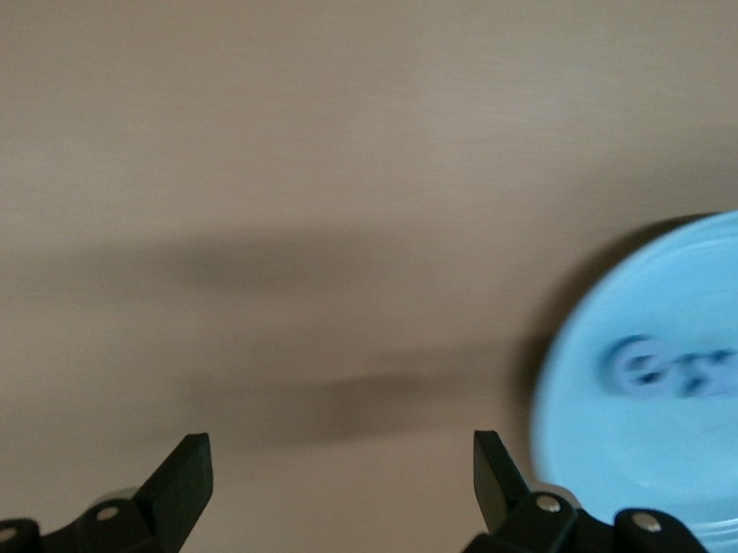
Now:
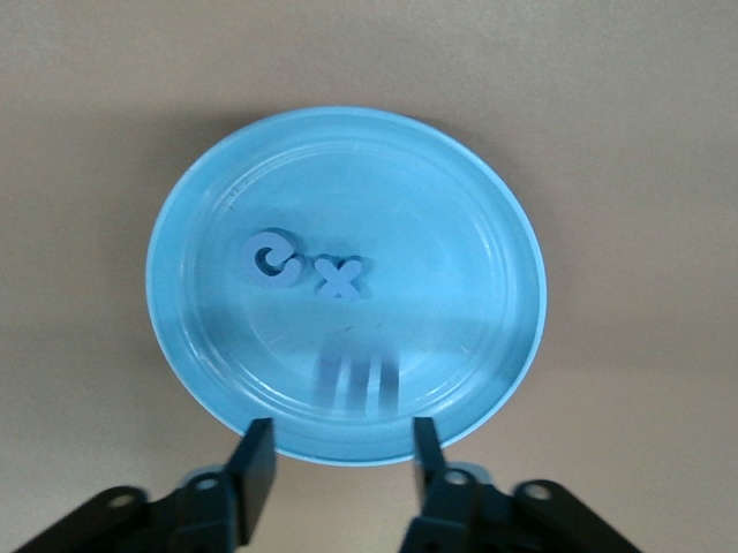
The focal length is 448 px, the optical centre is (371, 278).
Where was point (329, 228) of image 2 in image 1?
[698, 326]
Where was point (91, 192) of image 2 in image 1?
[452, 331]
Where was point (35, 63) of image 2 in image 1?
[413, 219]
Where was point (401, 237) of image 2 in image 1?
out of view
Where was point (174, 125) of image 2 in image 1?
[542, 252]
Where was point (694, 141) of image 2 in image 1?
out of view
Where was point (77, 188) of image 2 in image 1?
[438, 329]
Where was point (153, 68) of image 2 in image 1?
[526, 204]
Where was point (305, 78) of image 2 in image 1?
[668, 191]
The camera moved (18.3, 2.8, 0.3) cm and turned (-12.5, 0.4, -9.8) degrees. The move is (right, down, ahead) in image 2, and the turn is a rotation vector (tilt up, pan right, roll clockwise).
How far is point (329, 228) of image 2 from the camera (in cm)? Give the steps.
In image 1: (698, 326)
Lens distortion: small
Corrected for the turn = (698, 326) rotated by (12.5, -0.4, 9.8) degrees = (685, 282)
Parallax in x = 685 - 329 = 356 px
Pixels from centre = 685 - 371 = 314 px
Depth = (focal length * move right - pixels from centre * move ahead) / parallax = (448 * 18.3 - 314 * 0.3) / 356 = (8198.4 - 94.2) / 356 = 8104.2 / 356 = 22.8 cm
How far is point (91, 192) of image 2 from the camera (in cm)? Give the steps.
In image 1: (452, 331)
Lens distortion: small
Corrected for the turn = (452, 331) rotated by (12.5, -0.4, 9.8) degrees = (447, 246)
Parallax in x = 447 - 91 = 356 px
Pixels from centre = 447 - 371 = 76 px
Depth = (focal length * move right - pixels from centre * move ahead) / parallax = (448 * 18.3 - 76 * 0.3) / 356 = (8198.4 - 22.8) / 356 = 8175.6 / 356 = 23.0 cm
